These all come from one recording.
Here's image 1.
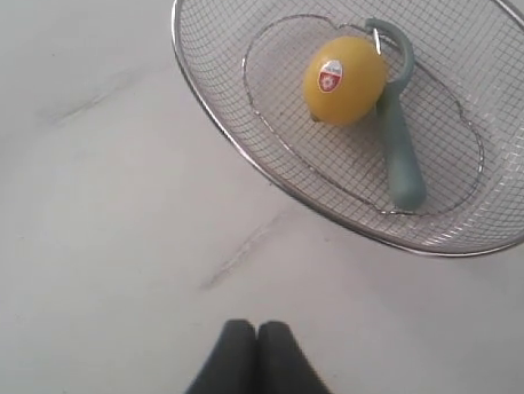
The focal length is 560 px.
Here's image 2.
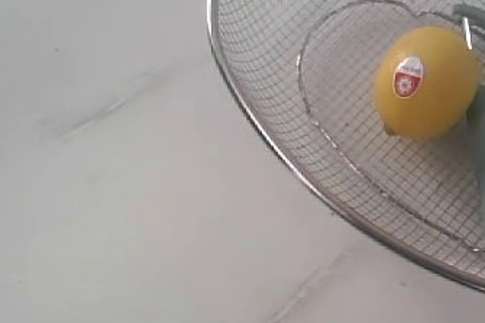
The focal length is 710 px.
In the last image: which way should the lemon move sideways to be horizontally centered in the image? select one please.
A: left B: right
A
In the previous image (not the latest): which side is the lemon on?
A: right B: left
A
